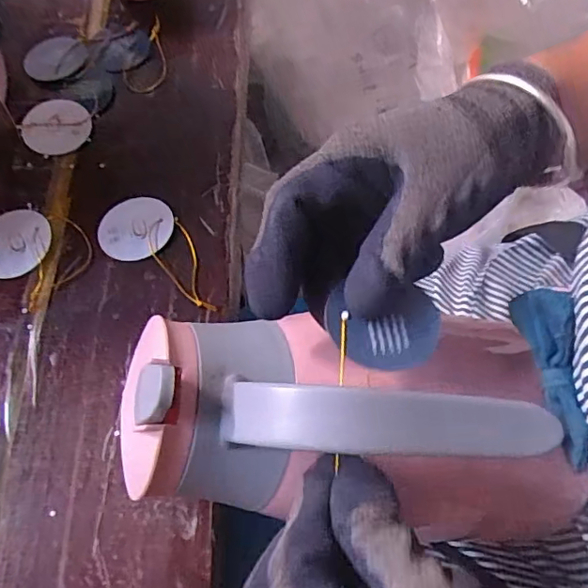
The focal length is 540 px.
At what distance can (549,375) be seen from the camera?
0.263m

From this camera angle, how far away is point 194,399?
0.235 meters

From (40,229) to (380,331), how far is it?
0.861 feet

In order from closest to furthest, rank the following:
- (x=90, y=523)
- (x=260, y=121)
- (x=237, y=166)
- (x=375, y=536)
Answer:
(x=375, y=536)
(x=90, y=523)
(x=237, y=166)
(x=260, y=121)

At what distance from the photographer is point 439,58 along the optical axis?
0.573 metres

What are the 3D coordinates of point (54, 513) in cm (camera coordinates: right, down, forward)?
(-13.9, 12.7, 30.9)

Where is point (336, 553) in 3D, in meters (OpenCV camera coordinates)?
(0.016, 0.098, 0.202)

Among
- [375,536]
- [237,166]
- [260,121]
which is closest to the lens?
[375,536]

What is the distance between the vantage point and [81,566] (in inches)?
11.70

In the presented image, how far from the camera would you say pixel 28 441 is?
32.6 centimetres

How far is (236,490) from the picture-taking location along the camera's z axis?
26.0 cm

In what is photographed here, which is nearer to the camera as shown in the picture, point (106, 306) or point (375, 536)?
point (375, 536)

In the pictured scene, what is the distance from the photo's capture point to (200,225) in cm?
38.6

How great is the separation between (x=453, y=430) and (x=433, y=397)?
14 mm

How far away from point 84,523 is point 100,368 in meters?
0.093

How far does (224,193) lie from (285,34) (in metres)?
0.283

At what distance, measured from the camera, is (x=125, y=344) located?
35.3 centimetres

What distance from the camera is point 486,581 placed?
1.087 ft

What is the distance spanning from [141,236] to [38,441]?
148mm

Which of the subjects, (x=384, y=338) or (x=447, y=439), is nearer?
(x=447, y=439)

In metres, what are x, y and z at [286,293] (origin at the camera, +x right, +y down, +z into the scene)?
(-0.003, 0.000, 0.244)

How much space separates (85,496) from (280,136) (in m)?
0.502

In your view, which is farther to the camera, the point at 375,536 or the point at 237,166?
the point at 237,166
